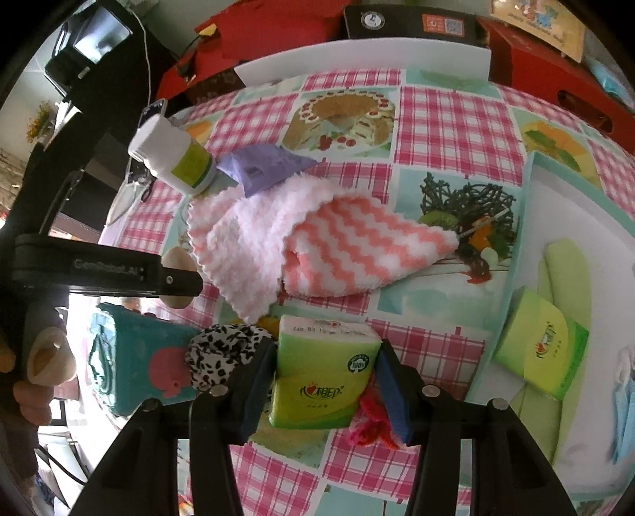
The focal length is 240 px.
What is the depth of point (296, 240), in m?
0.143
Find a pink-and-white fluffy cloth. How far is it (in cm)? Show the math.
Location: (314, 233)
Opposite edges: (305, 174), (339, 296)
Span in pixels = √((339 - 305)² + (296 - 174)²) = 127 px
Physical span ≈ 8.3 cm
Distance from the camera = focal length × physical span / span in pixels = 240 × 8.3 / 127 = 15.7 cm
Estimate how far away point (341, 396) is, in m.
0.109
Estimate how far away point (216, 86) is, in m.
0.435
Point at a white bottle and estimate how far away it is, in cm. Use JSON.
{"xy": [175, 158], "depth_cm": 18.8}
